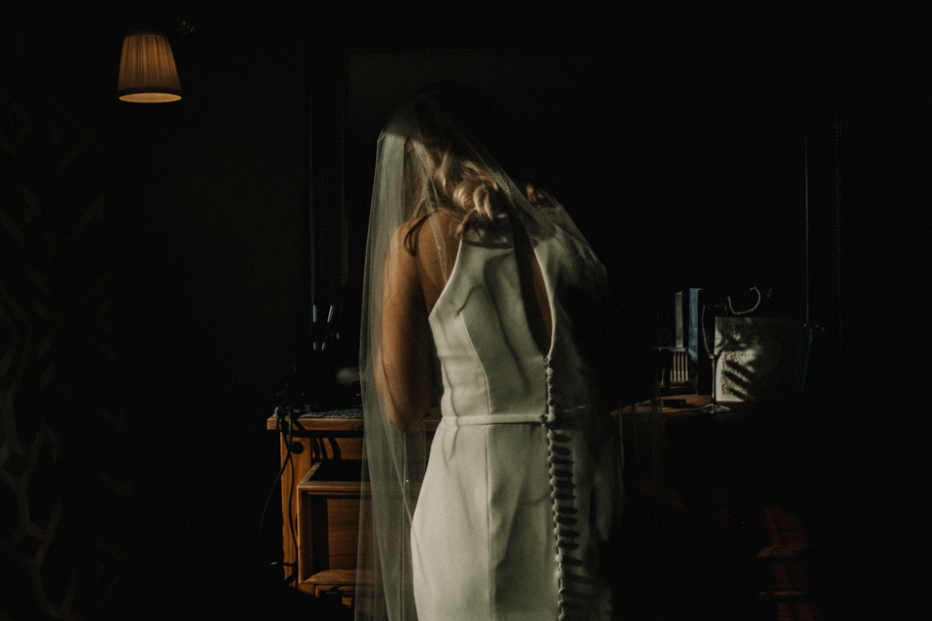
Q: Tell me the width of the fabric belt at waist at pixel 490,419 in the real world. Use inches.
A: About 0.7 inches
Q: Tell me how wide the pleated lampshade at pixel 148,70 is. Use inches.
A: About 7.2 inches
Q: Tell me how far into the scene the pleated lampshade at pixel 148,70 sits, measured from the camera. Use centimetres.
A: About 255.7 centimetres
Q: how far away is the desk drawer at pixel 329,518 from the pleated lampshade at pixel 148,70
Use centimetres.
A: About 121.6 centimetres
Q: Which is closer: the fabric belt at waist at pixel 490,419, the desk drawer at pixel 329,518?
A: The fabric belt at waist
